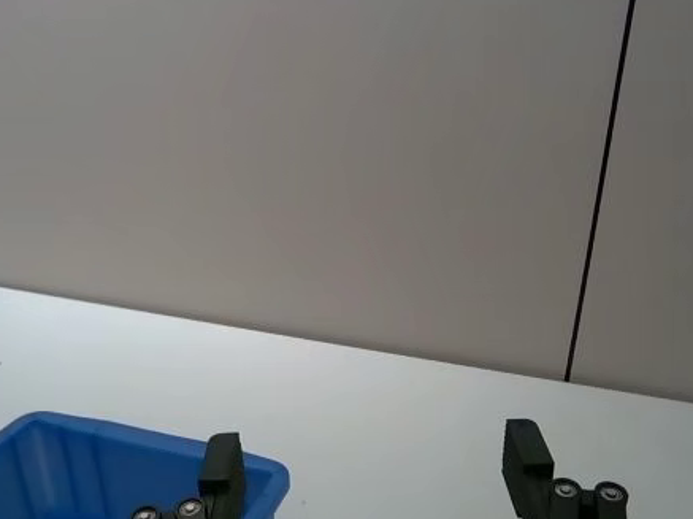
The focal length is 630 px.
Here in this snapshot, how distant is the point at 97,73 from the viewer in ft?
2.006

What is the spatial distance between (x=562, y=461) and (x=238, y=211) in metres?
0.368

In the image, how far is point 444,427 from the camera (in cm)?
50.1

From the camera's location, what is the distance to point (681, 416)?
51.5 centimetres

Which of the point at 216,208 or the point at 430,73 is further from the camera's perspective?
the point at 216,208

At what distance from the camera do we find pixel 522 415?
51.8 centimetres

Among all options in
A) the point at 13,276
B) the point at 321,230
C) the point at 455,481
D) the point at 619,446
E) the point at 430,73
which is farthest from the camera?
the point at 13,276

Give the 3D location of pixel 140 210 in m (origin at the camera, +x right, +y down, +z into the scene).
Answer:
(-0.213, -0.050, 0.650)

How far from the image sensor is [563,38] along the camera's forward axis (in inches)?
18.97

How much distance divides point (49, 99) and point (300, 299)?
0.322m

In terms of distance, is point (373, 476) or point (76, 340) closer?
point (373, 476)

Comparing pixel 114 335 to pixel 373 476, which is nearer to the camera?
pixel 373 476

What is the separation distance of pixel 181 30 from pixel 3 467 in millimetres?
394

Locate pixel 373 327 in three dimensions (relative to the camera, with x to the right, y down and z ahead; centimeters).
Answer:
(2.7, 6.8, 61.6)

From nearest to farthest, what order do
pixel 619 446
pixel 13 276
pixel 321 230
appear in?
pixel 619 446 → pixel 321 230 → pixel 13 276

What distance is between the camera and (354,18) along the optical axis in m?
0.525

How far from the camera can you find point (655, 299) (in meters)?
0.523

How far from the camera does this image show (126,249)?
0.672m

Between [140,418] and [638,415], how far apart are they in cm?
41.6

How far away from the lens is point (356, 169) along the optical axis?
1.861 ft

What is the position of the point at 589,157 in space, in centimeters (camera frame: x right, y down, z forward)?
(19.6, -8.2, 50.3)

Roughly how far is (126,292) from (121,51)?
0.253 m

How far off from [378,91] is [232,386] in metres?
0.286
